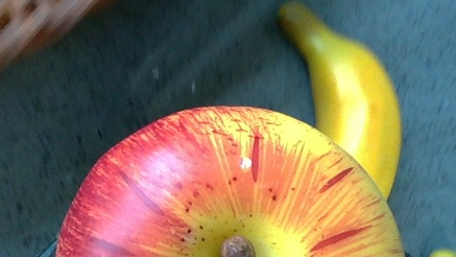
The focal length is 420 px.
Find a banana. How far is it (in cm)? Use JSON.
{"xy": [357, 107], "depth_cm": 20.3}
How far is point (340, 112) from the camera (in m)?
0.207
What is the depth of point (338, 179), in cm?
7.3
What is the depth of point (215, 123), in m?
0.077
